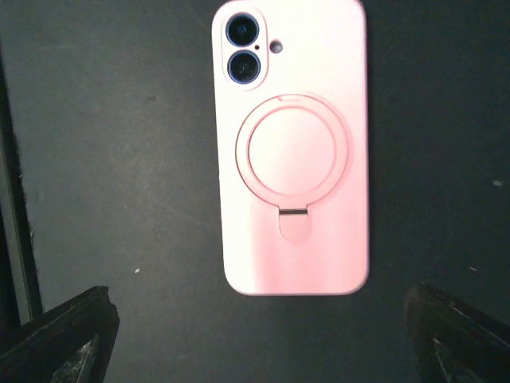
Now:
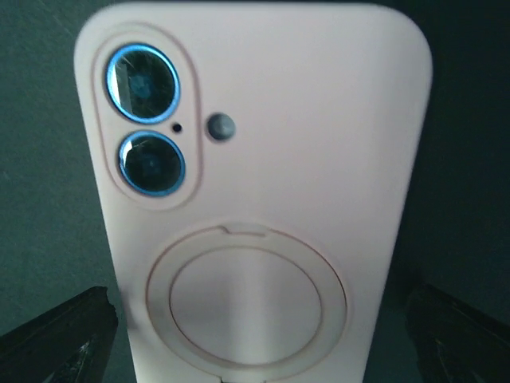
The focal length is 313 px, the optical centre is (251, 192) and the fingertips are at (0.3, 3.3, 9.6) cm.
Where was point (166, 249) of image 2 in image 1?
[249, 113]
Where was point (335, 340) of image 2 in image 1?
[343, 169]
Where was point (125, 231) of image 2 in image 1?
[228, 104]
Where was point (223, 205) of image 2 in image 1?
[278, 85]
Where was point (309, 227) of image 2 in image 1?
[322, 92]
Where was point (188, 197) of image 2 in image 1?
[261, 81]
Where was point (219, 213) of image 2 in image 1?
[276, 90]
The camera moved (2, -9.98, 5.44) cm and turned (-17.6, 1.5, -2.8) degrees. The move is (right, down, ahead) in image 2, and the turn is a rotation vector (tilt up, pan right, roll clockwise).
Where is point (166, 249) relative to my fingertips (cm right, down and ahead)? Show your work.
Same point in image 1: (249, 113)
Lens distortion: small
Without the rotation = (249, 113) rotated by (17.6, -1.5, 2.8) degrees = (247, -2)
Shift in y = -2 − 249 = -251 px
Pixels from centre = -2 − 192 = -194 px
Depth = (focal length × move down − pixels from centre × move ahead) ÷ shift = (313 × (-9.98) − (-194) × 5.44) ÷ (-251) = (-3123.74 − (-1055.36)) ÷ (-251) = -2068.38 ÷ (-251) = 8.2 cm
Right of the camera = (x − centre x) × depth ÷ focal length = (166 − 251) × 8.2 ÷ 313 = -2.2 cm
Down from the camera = (y − centre y) × depth ÷ focal length = (249 − 192) × 8.2 ÷ 313 = 1.5 cm
Offset = (right, down, depth) − fingertips = (-2.2, 1.5, 8.2) − (0.3, 3.3, 9.6) = (-2.5, -1.8, -1.4) cm
Between the fingers? no
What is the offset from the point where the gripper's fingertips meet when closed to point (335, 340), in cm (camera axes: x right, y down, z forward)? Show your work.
Same point in image 1: (343, 169)
Lens distortion: small
Without the rotation = (343, 169) rotated by (17.6, -1.5, 2.8) degrees = (344, 72)
Shift in y = 72 − 340 = -268 px
Pixels from centre = 72 − 192 = -120 px
Depth = (focal length × move down − pixels from centre × move ahead) ÷ shift = (313 × (-9.98) − (-120) × 5.44) ÷ (-268) = (-3123.74 − (-652.8)) ÷ (-268) = -2470.94 ÷ (-268) = 9.2 cm
Right of the camera = (x − centre x) × depth ÷ focal length = (335 − 251) × 9.2 ÷ 313 = 2.5 cm
Down from the camera = (y − centre y) × depth ÷ focal length = (340 − 192) × 9.2 ÷ 313 = 4.4 cm
Offset = (right, down, depth) − fingertips = (2.5, 4.4, 9.2) − (0.3, 3.3, 9.6) = (2.2, 1.1, -0.4) cm
Between the fingers? maybe
